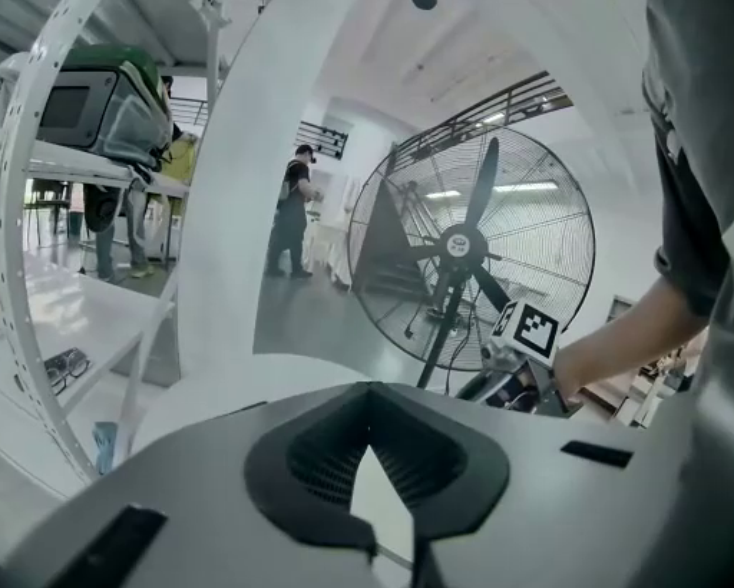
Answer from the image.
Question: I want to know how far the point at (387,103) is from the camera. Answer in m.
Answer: 3.263 meters.

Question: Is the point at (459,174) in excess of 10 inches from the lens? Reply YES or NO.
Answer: YES.

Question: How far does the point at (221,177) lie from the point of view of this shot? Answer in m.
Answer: 0.457 meters.

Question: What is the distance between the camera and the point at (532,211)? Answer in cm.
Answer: 49.9 centimeters.

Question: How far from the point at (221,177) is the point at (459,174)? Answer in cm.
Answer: 68.6 centimeters.

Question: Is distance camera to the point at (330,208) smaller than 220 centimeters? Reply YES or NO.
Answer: NO.

